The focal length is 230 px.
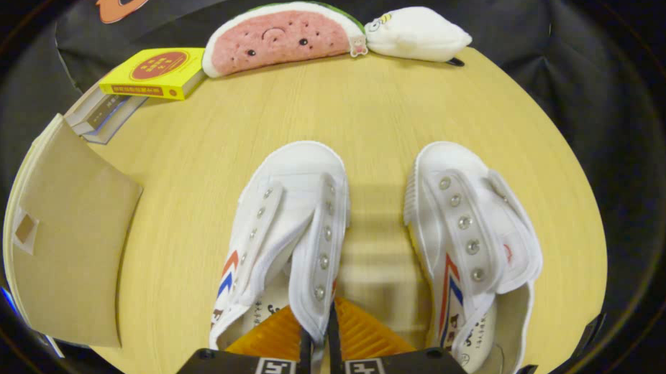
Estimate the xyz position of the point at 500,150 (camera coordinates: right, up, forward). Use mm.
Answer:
(210, 55, 231)

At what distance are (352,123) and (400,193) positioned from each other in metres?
0.117

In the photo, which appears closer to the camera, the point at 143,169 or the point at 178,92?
the point at 143,169

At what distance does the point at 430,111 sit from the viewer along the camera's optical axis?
275 mm

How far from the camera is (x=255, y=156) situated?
252 mm

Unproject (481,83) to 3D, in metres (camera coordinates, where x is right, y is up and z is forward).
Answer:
(0.280, 0.227, 0.325)

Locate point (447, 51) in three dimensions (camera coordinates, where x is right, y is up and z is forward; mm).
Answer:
(211, 288, 311)

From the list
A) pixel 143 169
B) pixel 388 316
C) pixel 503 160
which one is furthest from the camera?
pixel 143 169

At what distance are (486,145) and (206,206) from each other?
334mm

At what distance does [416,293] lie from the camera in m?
0.158

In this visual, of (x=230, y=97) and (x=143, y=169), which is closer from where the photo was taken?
(x=143, y=169)

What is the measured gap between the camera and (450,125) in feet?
0.848

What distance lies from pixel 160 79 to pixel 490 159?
0.571 m

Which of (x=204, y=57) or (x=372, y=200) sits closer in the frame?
(x=372, y=200)

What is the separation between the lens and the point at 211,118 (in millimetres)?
305

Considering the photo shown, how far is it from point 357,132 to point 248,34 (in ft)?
0.950

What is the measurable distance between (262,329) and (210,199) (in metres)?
0.177

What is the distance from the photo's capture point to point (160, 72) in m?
0.319

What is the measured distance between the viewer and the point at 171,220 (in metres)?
0.211

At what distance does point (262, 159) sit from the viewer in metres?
0.248

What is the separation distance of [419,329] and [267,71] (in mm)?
482

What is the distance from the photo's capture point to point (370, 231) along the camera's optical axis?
0.632 feet

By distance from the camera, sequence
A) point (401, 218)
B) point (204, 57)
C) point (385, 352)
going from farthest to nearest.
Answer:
point (204, 57) → point (401, 218) → point (385, 352)
